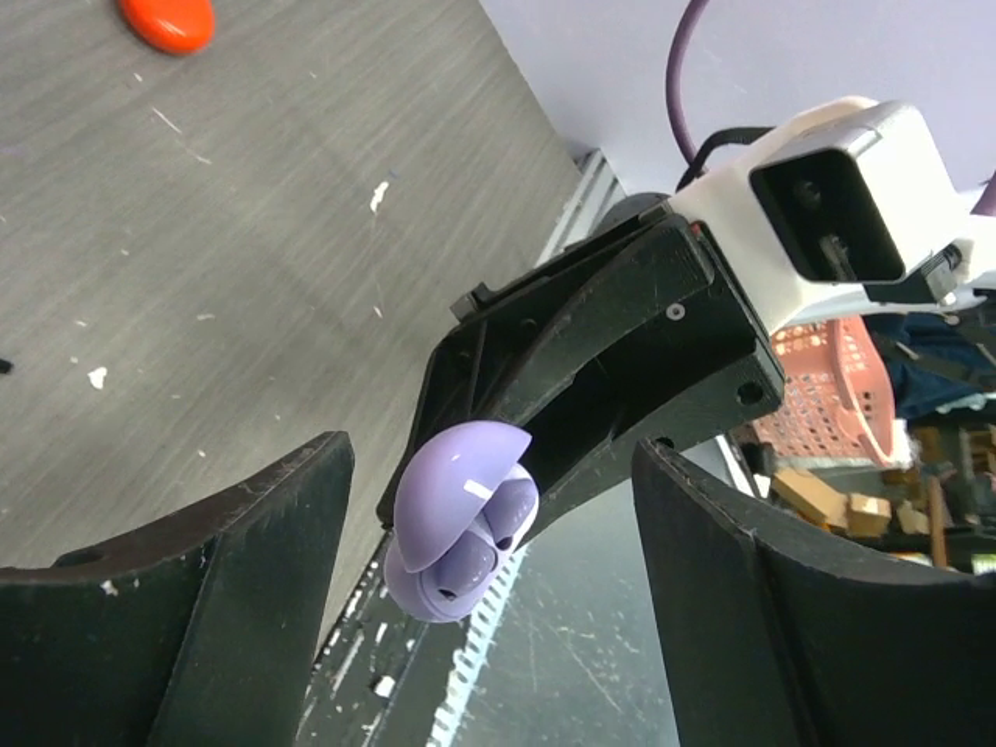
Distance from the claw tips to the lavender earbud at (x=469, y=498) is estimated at 1.6 centimetres.
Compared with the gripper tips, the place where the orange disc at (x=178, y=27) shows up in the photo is higher.
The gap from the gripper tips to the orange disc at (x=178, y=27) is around 33.3 centimetres.
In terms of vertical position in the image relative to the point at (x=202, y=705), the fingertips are further up.
